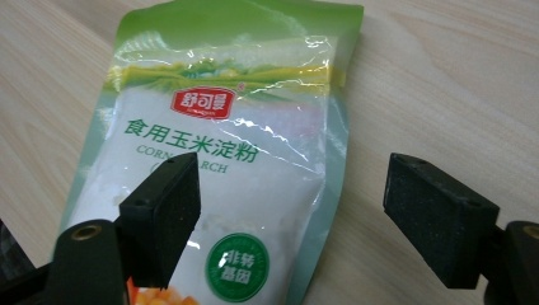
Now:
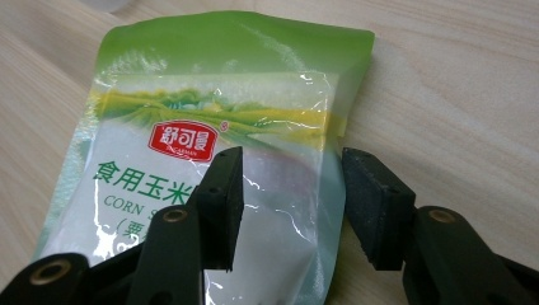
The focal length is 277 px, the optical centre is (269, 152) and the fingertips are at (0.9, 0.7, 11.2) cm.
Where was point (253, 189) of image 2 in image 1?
[268, 138]
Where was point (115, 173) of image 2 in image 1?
[143, 128]
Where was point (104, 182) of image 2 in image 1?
[135, 135]
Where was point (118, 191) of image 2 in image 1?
[149, 142]
